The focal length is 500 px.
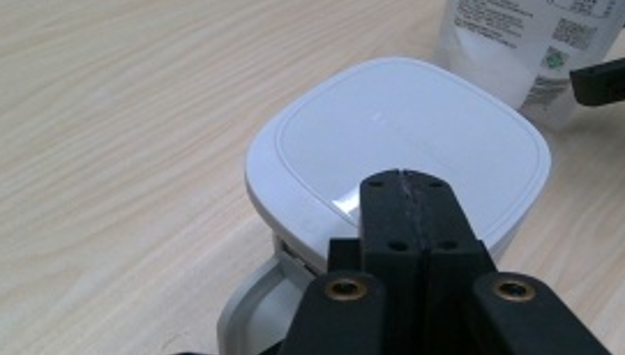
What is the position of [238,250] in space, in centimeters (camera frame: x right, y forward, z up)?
(-3.7, 25.7, -3.7)

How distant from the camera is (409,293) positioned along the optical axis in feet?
0.271

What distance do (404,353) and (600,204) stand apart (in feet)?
0.862

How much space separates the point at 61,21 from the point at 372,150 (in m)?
0.324

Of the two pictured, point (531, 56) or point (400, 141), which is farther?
point (531, 56)

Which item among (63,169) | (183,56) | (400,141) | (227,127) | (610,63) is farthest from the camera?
(183,56)

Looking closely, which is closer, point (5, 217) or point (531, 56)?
point (5, 217)

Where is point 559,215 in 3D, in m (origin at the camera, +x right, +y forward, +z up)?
(0.146, 0.282, -0.022)

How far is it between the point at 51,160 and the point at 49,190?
22 mm

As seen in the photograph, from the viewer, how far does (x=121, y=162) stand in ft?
0.961

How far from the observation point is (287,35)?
0.385 metres

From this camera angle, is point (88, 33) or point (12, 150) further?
point (88, 33)

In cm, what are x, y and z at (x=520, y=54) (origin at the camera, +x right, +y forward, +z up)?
(12.4, 29.2, 7.4)

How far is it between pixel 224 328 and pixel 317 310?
3.12 inches

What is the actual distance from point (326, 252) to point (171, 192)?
0.190 metres

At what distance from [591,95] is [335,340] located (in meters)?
0.251

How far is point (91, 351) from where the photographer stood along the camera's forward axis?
22.0cm

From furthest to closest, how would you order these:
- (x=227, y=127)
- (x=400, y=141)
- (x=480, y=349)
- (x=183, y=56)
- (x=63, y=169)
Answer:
(x=183, y=56) → (x=227, y=127) → (x=63, y=169) → (x=400, y=141) → (x=480, y=349)

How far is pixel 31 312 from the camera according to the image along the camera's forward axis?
23.1 cm

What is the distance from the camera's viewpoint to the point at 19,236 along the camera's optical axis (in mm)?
258

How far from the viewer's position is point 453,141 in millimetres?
149

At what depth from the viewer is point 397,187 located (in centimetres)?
11.4

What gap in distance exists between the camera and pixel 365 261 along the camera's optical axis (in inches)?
3.31
